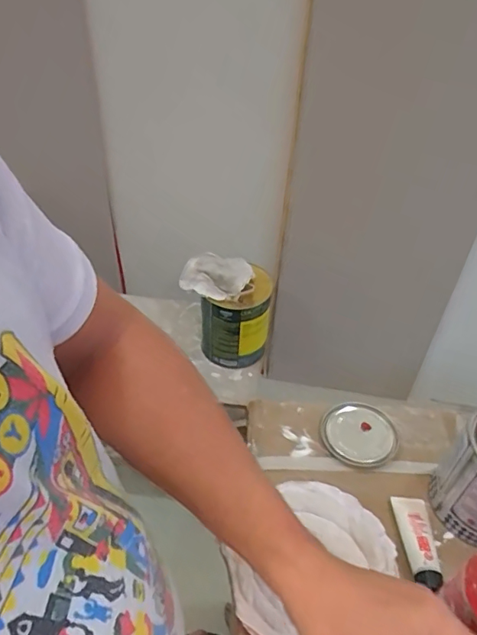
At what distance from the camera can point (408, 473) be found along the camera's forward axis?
23.97 inches

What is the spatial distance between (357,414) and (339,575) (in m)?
0.354

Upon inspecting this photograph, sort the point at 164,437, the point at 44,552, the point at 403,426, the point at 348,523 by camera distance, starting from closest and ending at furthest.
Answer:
the point at 44,552, the point at 164,437, the point at 348,523, the point at 403,426

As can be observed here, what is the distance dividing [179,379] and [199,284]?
0.735m

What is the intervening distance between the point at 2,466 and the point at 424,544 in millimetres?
468

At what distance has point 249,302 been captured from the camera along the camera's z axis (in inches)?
43.54

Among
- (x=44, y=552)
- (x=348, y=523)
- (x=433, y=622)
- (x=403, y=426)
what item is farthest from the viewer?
(x=403, y=426)

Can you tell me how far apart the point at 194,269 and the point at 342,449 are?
0.655 metres

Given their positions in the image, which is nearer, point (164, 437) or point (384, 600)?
point (384, 600)

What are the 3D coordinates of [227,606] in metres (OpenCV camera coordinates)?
(-0.028, 0.727, 1.255)

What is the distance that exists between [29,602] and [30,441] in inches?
2.97

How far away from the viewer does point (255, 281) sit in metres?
1.137

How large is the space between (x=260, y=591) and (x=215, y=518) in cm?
20.9

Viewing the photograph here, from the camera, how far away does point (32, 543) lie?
0.760ft

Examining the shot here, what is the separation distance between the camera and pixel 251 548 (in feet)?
1.087

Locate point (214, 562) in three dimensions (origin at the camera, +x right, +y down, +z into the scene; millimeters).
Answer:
(-63, 637, 1298)

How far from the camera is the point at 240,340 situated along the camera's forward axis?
1.124 m

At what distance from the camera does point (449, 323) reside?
1539 mm

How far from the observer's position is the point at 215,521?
13.76 inches

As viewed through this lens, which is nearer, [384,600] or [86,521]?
[86,521]

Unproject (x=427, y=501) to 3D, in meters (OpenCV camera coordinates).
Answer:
(0.220, 0.214, 0.580)

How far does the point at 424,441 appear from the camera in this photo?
0.652m
